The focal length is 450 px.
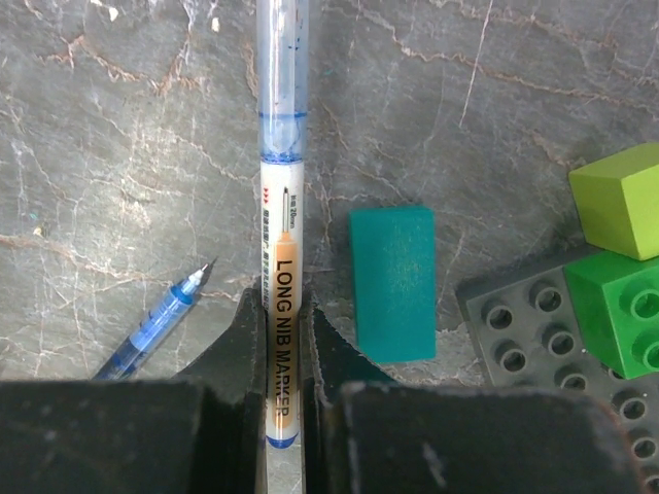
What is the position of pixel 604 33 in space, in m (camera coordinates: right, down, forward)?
(0.082, -0.064, 0.140)

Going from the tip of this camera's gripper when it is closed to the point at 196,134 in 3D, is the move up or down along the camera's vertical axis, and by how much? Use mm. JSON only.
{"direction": "up", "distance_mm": 53}

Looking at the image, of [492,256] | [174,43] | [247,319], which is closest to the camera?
[247,319]

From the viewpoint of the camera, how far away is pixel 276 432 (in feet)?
0.43

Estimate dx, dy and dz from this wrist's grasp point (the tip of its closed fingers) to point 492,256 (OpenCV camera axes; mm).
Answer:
(69, -14, 5)

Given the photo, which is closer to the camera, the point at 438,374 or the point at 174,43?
the point at 174,43

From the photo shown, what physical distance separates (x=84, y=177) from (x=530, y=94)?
14.4 centimetres

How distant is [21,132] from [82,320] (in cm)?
6.6

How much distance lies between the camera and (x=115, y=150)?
0.14 m

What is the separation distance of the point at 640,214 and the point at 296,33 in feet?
0.34

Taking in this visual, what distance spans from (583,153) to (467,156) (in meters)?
0.04

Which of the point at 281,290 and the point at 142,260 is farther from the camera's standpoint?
the point at 142,260

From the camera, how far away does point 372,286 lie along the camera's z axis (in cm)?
14.0

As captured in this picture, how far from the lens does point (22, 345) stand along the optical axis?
150mm

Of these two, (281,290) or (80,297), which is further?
(80,297)

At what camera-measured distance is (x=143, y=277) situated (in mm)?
148

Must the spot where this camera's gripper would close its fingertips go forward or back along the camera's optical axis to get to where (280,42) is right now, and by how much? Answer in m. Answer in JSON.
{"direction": "back", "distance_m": 0.054}

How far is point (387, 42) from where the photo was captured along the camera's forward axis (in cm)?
13.6

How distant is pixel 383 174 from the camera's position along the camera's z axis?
145 mm

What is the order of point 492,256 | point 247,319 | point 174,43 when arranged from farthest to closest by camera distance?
point 492,256 > point 174,43 > point 247,319

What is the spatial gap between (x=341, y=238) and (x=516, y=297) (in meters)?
0.06

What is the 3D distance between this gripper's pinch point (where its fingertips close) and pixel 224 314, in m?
0.02

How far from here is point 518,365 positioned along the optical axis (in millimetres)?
152

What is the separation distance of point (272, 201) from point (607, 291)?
9.5cm

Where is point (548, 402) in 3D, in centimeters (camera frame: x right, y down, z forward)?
(1.7, 1.2, 3.5)

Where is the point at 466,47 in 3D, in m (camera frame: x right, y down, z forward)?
(0.041, -0.060, 0.138)

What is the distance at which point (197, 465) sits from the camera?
40mm
